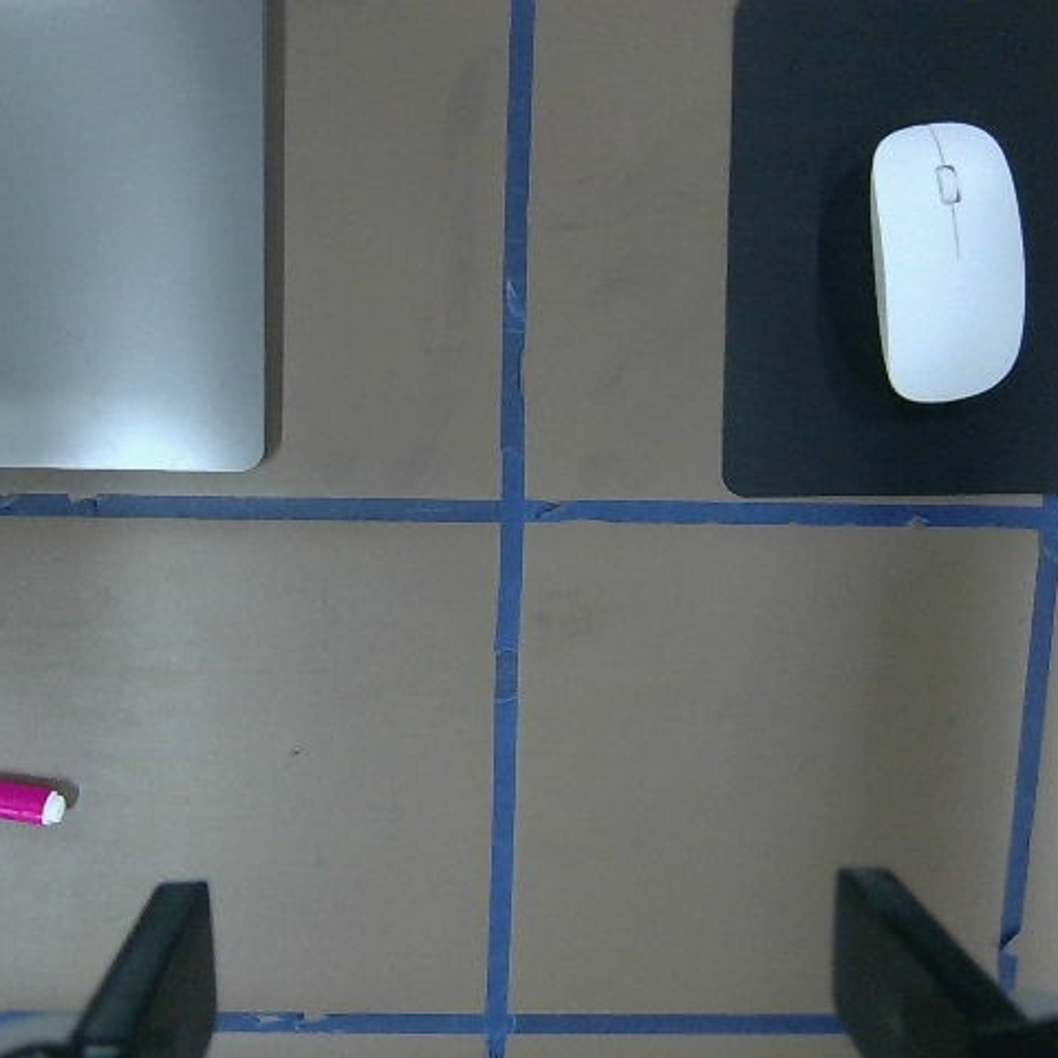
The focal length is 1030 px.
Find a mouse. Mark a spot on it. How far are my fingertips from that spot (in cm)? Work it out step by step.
Where the fingertips would meet: at (516, 898), depth ≈ 16.0 cm
Mouse: at (944, 258), depth ≈ 40.8 cm
Ahead = object depth - fingertip depth = 40.8 - 16.0 = 24.8 cm
Right of the fingertips ≈ 18.9 cm
Down from the fingertips ≈ -16.5 cm
Total distance = sqrt(ahead^2 + right^2 + down^2) = sqrt(24.8^2 + 18.9^2 + (-16.5)^2) = 35.3 cm
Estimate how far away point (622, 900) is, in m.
0.467
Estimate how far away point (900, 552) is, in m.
0.448
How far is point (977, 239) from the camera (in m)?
0.408
